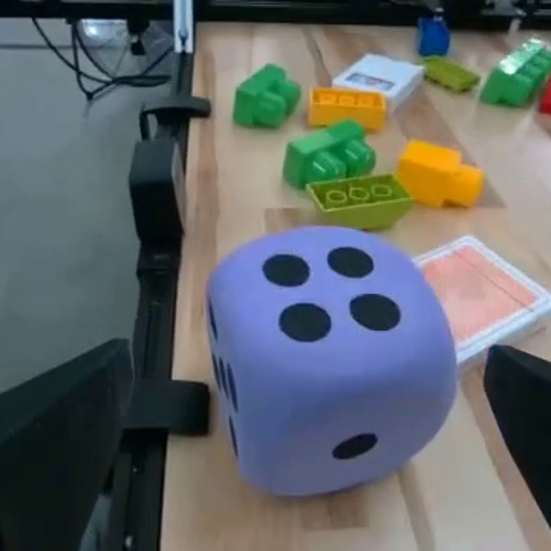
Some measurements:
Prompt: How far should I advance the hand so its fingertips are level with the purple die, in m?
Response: 0.042 m

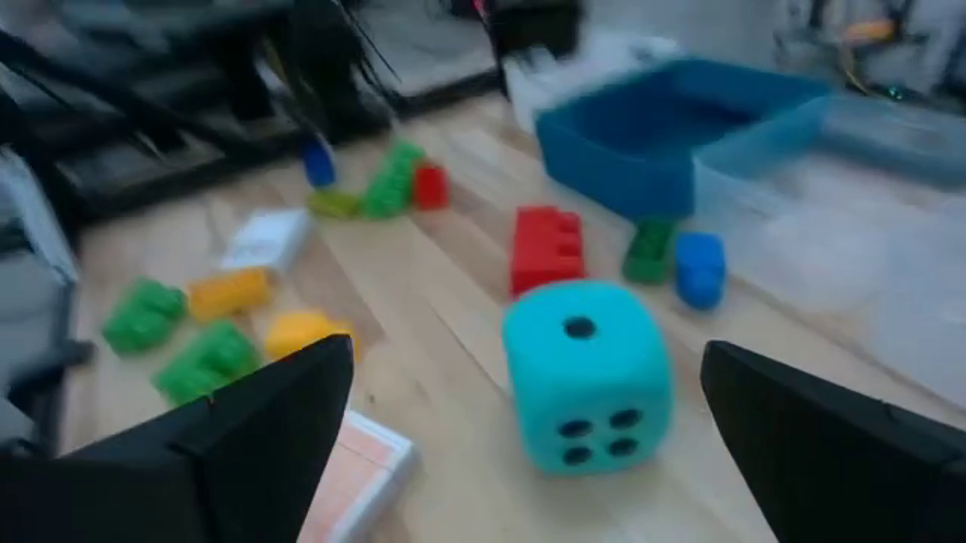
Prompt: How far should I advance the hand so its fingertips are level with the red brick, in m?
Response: 0.285 m

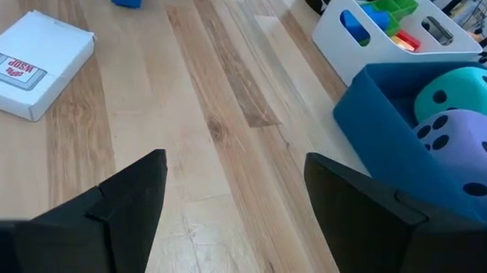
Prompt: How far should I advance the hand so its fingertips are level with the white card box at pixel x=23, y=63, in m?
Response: 0.133 m

